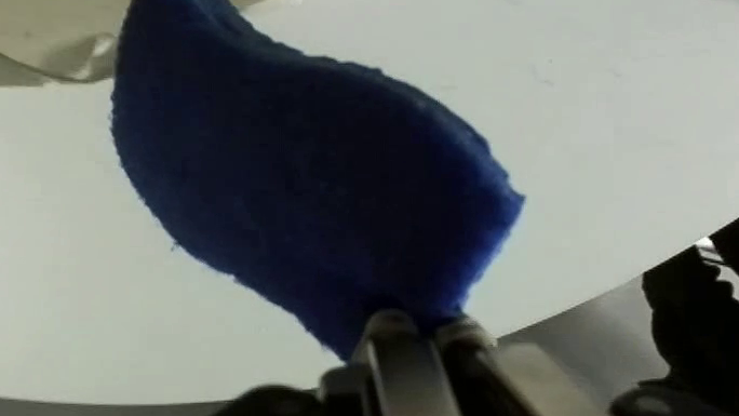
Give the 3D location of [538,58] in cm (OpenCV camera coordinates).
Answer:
(7.6, -6.8, 37.7)

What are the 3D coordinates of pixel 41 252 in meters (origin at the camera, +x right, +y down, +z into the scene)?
(-0.172, 0.023, 0.399)

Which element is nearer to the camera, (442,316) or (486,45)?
(442,316)

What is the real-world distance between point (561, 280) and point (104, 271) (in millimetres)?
250

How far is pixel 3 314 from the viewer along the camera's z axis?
419 mm

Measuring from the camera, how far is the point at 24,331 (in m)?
0.426

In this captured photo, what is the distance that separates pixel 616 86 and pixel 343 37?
132 millimetres

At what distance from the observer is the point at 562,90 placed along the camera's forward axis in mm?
388

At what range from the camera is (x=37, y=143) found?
0.366m

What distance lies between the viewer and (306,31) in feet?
1.164

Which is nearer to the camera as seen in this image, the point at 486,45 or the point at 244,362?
the point at 486,45

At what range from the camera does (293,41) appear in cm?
35.6

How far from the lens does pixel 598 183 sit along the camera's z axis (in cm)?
42.0

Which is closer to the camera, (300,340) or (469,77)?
(469,77)

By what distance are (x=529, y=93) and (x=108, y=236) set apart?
0.221 m

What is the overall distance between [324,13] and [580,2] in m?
0.112

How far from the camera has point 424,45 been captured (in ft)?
1.201
